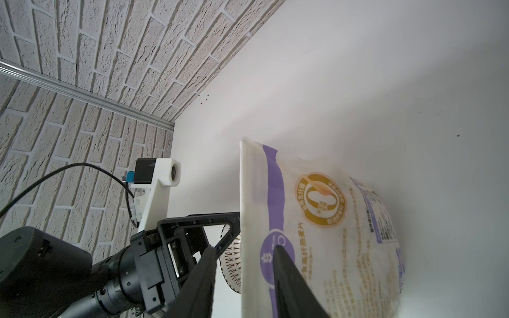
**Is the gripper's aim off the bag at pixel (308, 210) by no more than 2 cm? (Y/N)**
N

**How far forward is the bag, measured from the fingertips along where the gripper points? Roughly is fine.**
4 cm

